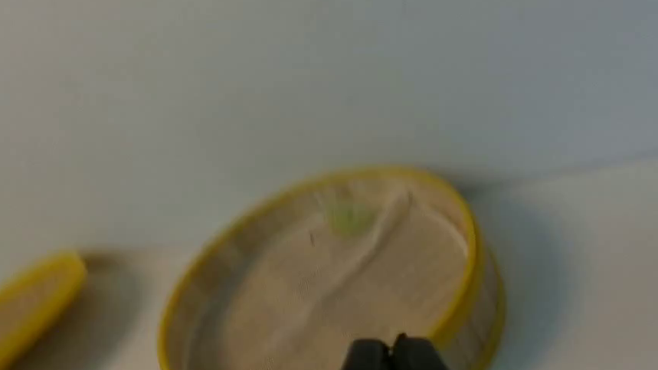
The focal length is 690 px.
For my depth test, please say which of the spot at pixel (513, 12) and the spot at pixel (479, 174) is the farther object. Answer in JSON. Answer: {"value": "spot at pixel (479, 174)"}
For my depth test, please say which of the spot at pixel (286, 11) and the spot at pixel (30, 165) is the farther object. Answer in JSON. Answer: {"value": "spot at pixel (30, 165)"}
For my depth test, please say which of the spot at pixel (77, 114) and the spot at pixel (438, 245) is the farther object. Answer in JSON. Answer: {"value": "spot at pixel (77, 114)"}
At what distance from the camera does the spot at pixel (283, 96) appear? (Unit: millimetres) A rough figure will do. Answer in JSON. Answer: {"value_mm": 595}
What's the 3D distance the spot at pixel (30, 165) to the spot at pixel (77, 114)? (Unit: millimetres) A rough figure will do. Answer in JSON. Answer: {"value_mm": 108}
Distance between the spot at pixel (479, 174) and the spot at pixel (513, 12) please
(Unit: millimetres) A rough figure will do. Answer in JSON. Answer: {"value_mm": 165}
